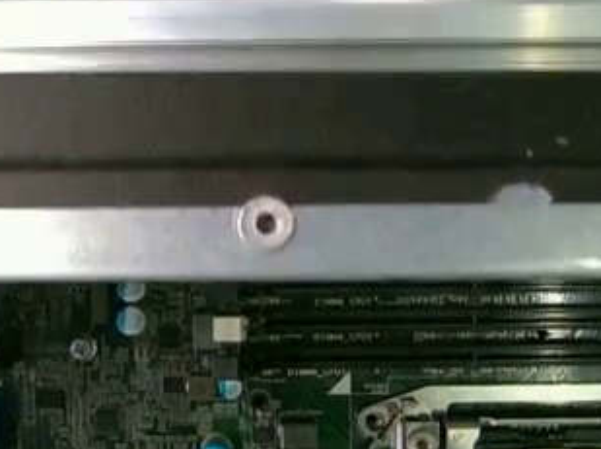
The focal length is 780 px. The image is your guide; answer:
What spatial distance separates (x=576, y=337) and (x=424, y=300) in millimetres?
44

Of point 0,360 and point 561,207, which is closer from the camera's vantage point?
point 561,207

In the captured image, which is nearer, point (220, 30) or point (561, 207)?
point (561, 207)

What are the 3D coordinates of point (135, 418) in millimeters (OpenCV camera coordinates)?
(-47, 55, 216)

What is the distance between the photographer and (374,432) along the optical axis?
0.220 meters

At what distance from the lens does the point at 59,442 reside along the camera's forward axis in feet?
0.704

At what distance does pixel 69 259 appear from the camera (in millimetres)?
68

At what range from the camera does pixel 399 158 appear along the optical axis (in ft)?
0.225

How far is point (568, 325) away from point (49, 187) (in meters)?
0.186

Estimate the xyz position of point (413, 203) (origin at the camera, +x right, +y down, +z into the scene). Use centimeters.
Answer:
(1.0, -0.2, 7.0)

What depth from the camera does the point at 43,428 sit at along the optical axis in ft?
0.703

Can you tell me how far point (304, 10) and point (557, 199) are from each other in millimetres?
191

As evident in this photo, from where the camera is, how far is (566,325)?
0.222 metres

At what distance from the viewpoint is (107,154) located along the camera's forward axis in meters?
0.067

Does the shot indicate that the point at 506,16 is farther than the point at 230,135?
Yes

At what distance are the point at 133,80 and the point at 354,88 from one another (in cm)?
1.9

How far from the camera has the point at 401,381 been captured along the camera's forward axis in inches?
8.71

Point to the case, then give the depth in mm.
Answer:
[253, 222], 69 mm
